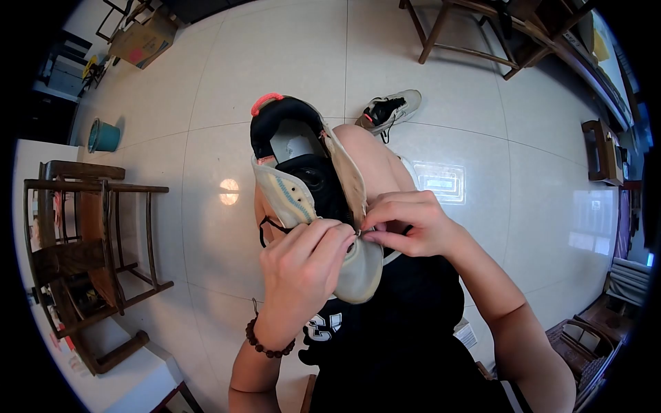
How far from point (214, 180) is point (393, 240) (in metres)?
0.873

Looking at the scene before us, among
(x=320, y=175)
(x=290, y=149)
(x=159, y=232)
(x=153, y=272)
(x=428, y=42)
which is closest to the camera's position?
(x=320, y=175)

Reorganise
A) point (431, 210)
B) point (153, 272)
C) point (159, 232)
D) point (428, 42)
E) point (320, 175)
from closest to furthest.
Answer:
point (431, 210), point (320, 175), point (428, 42), point (153, 272), point (159, 232)

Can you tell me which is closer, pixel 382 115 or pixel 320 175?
pixel 320 175

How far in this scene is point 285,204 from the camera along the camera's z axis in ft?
0.765

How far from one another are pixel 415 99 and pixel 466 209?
0.490m

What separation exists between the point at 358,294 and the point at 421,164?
0.634 m

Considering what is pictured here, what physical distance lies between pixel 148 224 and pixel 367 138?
3.477 ft

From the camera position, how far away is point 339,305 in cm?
35.7

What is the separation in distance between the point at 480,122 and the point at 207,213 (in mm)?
1317

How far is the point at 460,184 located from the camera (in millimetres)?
762

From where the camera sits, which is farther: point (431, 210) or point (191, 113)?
point (191, 113)

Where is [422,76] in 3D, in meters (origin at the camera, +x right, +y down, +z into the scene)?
(0.382, -0.554, 0.756)

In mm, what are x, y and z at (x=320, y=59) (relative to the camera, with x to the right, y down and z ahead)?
(-68, -634, 790)

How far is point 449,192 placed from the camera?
2.531ft

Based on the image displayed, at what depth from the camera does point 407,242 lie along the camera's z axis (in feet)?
0.796

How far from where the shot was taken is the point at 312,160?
0.751ft

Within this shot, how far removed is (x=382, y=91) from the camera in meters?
0.778

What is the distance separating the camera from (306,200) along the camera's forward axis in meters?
0.234

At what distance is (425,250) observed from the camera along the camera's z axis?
0.795 ft

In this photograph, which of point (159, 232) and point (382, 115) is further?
point (159, 232)

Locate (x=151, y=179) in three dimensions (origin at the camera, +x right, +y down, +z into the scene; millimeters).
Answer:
(-1043, -126, 853)

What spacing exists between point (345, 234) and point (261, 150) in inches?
5.10
